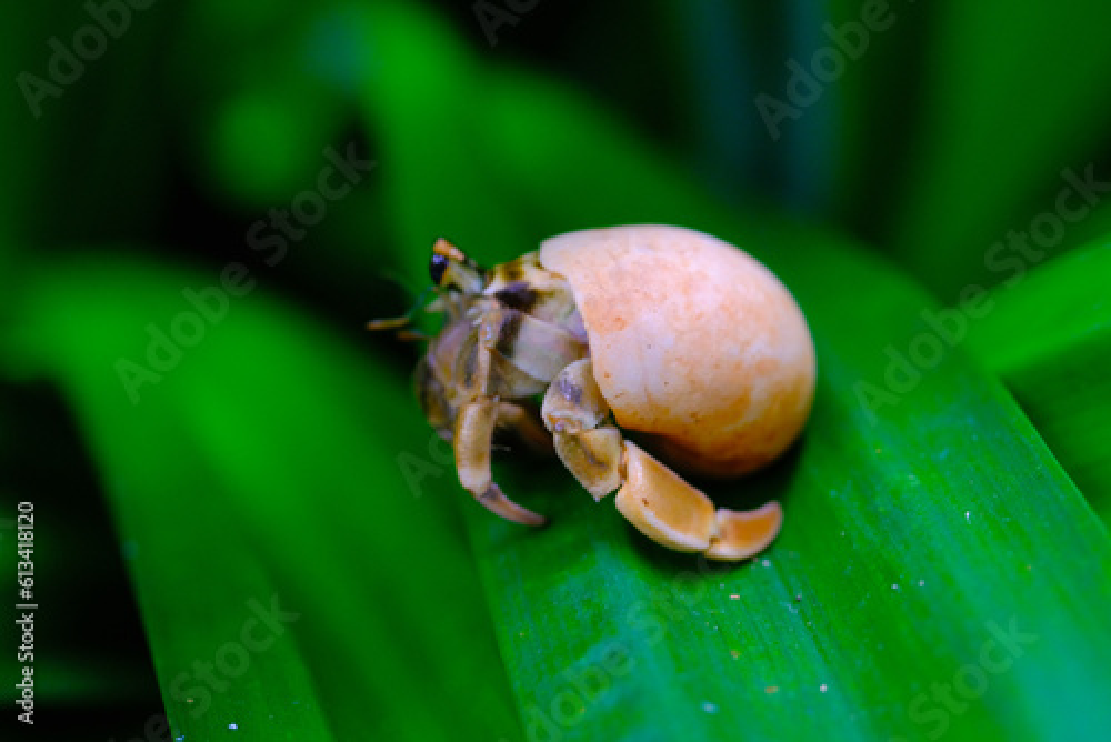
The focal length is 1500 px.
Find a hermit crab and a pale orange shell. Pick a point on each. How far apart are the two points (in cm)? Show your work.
Hermit crab: pixel (625, 372), depth ≈ 10.0 cm
Pale orange shell: pixel (689, 343), depth ≈ 10.0 cm
Difference across the image ≈ 0.5 cm
Depth difference = 10.0 - 10.0 = 0.0 cm
Straight-line distance = √(difference across the image² + depth difference²) = √(0.5² + 0.0²) = 0.5 cm
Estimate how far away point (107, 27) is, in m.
0.13
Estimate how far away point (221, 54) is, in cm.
13.6
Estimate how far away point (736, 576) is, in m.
0.10
